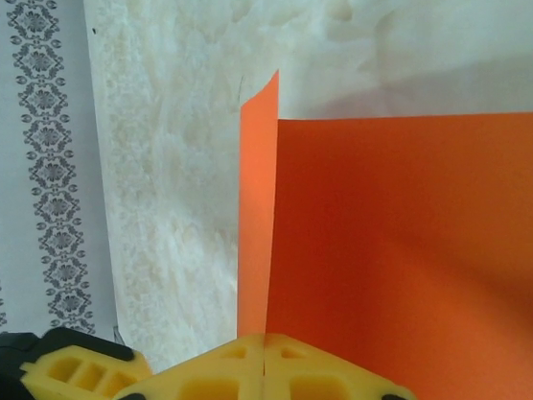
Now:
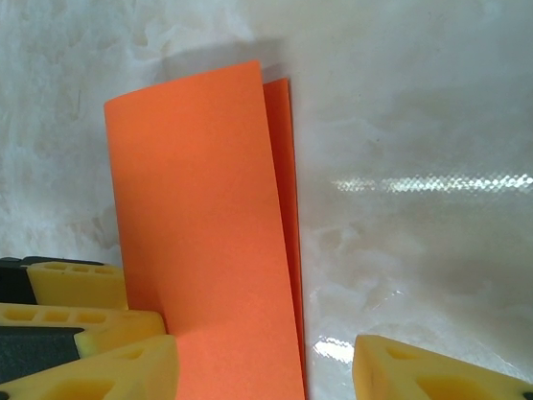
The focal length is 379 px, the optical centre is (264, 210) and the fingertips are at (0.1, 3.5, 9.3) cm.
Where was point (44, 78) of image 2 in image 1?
[200, 59]
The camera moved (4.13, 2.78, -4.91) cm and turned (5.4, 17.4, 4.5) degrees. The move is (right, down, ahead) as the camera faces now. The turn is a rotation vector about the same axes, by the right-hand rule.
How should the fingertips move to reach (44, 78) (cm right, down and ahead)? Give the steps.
Same point in image 1: (200, 59)
Lens distortion: small, but the shift is too small to rely on once the turn is undone
Estimated depth ≈ 26.2 cm
Right of the camera ≈ -15.4 cm
Down from the camera ≈ -9.3 cm
Offset = (right, down, depth) - fingertips = (-15.4, -9.3, 26.2) - (0.1, 3.5, 9.3) = (-15.5, -12.8, 16.9) cm
Between the fingers? no
